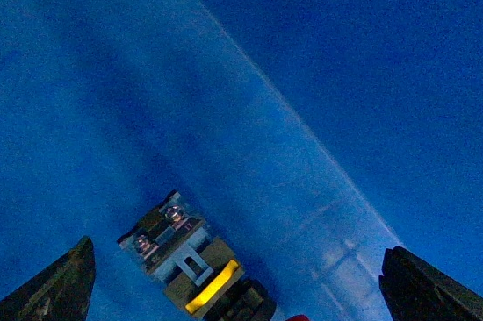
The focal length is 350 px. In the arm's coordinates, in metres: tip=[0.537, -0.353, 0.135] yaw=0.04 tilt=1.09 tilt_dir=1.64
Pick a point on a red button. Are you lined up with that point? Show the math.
Red button: pixel (218, 300)
Going straight down, the gripper lands at: (233, 298)
Gap right in the image ≈ -0.006 m
Gap up in the image ≈ -0.001 m
Image right, in the arm's axes = (cos(yaw), sin(yaw)) = (cos(0.04), sin(0.04)) = (0.999, 0.040)
Image up, in the arm's axes = (-sin(yaw), cos(yaw)) = (-0.040, 0.999)
Move = gap right × image right + gap up × image up = -0.006 × (0.999, 0.040) + (-0.001) × (-0.040, 0.999) = (-0.006, -0.001) m
Target = tip + move = (0.537, -0.353) + (-0.006, -0.001) = (0.531, -0.354) m
Distance to move = √((-0.006)² + (-0.001)²) = 0.006 m
Lined up (within 0.02 m)? 0.006 < 0.02, so yes
